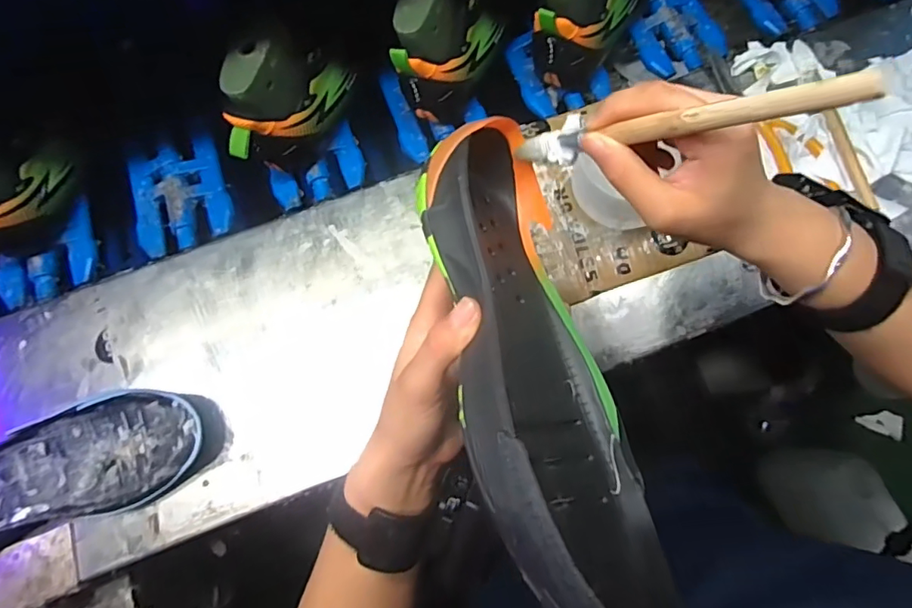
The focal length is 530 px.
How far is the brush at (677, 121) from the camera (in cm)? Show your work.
Opposite edges: (515, 153), (881, 74)
Real size parallel to the image plane ≈ 17.3 cm
Apparent size = √((881 − 515)² + (153 − 74)²) = 374 px
Distance = focal length × real size ÷ apparent size = 530 × 17.3 ÷ 374 = 24.5 cm
